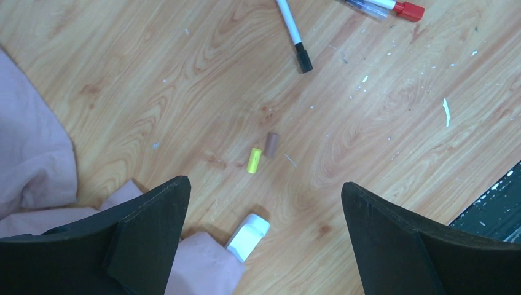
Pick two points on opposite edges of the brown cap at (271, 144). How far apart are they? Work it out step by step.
True size ≈ 3.2 cm
Edge pixels: (268, 157), (274, 133)
Apparent size = √((274 - 268)² + (157 - 133)²) = 25 px
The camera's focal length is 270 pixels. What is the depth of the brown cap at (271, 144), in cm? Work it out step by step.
Depth = focal length · true size / apparent size = 270 · 3.2 / 25 = 34.6 cm
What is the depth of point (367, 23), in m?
0.30
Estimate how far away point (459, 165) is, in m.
0.33
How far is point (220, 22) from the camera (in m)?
0.31
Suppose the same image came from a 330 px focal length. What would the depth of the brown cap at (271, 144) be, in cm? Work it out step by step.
Depth = focal length · true size / apparent size = 330 · 3.2 / 25 = 42.2 cm
